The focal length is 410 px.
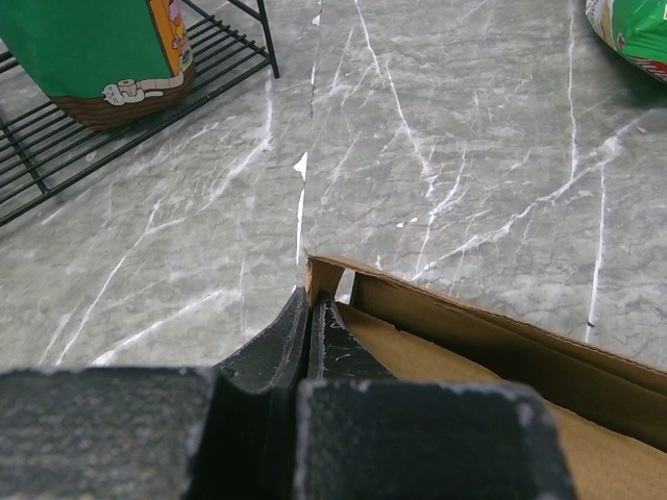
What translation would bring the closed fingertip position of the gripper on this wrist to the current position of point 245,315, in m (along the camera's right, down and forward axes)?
(-0.048, 0.021, 0.103)

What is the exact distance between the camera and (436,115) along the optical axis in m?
0.33

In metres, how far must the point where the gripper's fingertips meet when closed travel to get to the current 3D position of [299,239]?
0.13

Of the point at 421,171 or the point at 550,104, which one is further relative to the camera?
the point at 550,104

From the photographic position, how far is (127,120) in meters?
0.32

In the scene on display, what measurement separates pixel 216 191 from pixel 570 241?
248 millimetres

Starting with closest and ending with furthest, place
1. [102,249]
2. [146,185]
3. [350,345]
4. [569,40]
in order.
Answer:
[350,345] < [102,249] < [146,185] < [569,40]

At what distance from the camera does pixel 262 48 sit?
1.187ft

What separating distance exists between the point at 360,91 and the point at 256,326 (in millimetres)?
223

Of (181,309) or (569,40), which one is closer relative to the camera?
(181,309)

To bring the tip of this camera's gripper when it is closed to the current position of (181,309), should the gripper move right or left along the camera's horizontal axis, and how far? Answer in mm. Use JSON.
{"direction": "left", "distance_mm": 89}

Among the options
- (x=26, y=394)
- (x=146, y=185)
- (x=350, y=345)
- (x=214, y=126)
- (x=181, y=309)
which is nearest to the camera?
(x=26, y=394)

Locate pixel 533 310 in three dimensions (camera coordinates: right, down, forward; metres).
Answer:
(0.120, 0.035, 0.242)

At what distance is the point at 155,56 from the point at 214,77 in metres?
0.06

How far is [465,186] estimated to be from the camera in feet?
0.96

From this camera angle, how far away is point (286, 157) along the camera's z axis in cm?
31.7

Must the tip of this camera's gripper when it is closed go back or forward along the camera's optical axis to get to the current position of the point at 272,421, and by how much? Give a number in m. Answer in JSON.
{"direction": "back", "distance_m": 0.099}

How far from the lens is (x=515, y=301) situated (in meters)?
0.24

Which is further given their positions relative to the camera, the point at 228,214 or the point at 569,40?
the point at 569,40

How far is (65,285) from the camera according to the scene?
0.27 metres

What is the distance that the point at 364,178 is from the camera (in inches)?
11.88

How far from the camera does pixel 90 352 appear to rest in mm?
246

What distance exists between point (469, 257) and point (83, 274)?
0.26 metres

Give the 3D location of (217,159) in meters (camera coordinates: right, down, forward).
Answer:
(-0.090, -0.073, 0.321)

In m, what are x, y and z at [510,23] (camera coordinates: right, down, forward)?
(0.171, -0.220, 0.387)

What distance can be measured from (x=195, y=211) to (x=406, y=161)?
161mm

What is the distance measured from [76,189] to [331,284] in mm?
270
